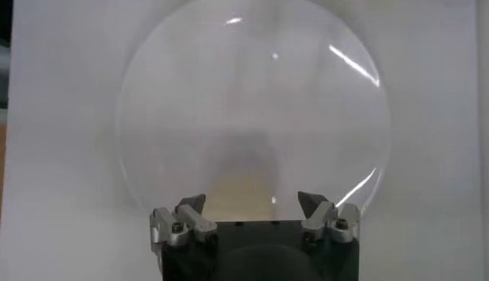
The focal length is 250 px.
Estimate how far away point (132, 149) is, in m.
0.293
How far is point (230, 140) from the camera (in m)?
0.307
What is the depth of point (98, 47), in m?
0.305
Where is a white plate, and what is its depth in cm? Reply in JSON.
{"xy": [252, 116], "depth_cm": 31.0}
